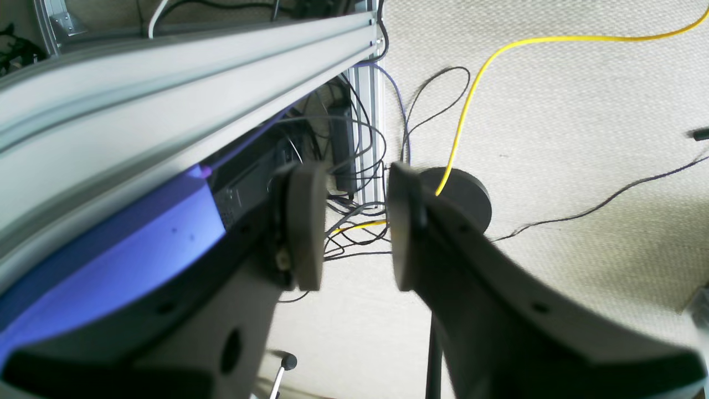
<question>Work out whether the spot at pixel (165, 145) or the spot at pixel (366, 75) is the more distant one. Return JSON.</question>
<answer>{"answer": "spot at pixel (366, 75)"}</answer>
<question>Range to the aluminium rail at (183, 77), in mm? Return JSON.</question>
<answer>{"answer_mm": 174}</answer>
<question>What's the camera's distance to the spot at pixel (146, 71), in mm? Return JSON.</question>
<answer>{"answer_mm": 152}</answer>
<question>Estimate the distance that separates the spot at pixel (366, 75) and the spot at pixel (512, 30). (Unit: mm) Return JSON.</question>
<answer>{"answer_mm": 289}</answer>
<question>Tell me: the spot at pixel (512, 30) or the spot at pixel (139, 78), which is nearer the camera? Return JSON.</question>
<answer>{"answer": "spot at pixel (139, 78)"}</answer>
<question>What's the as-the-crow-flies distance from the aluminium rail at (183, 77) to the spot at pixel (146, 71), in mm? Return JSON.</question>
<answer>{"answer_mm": 23}</answer>
